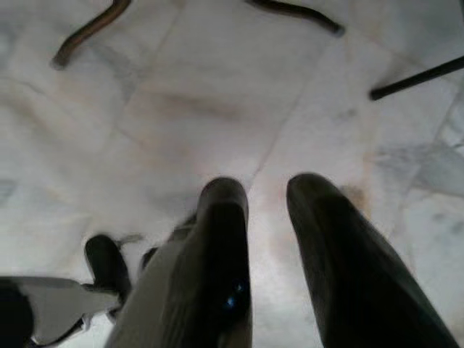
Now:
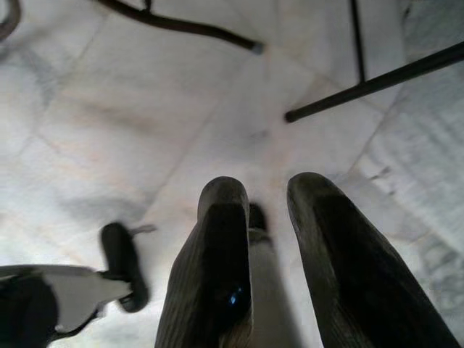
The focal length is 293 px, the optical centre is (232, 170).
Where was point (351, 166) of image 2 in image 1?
[435, 137]
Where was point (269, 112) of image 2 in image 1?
[353, 91]
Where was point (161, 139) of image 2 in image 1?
[250, 125]
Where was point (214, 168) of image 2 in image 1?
[305, 150]
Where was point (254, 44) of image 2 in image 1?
[338, 26]
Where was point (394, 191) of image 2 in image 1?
out of view
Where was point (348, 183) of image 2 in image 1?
[433, 153]
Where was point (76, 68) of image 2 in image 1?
[155, 60]
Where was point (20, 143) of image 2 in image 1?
[100, 141]
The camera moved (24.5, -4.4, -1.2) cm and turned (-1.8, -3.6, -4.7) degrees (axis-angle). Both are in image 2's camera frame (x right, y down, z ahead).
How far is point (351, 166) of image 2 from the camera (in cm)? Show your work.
Match in image 1: (435, 137)
Lens distortion: small
With the camera's turn undone = (435, 137) rotated by (1.8, 3.6, 4.7) degrees = (467, 144)
Disparity in x = 467 − 351 = 116 px
Pixels from centre = 467 − 232 = 235 px
Depth = (focal length × move right − pixels from centre × move ahead) / disparity = (293 × 24.5 − 235 × (-1.2)) / 116 = (7178.5 − (-282)) / 116 = 7460.5 / 116 = 64.3 cm
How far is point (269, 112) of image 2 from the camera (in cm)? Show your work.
Match in image 1: (353, 91)
Lens distortion: small
With the camera's turn undone = (353, 91) rotated by (1.8, 3.6, 4.7) degrees = (383, 90)
Disparity in x = 383 − 269 = 114 px
Pixels from centre = 383 − 232 = 151 px
Depth = (focal length × move right − pixels from centre × move ahead) / disparity = (293 × 24.5 − 151 × (-1.2)) / 114 = (7178.5 − (-181.2)) / 114 = 7359.7 / 114 = 64.6 cm
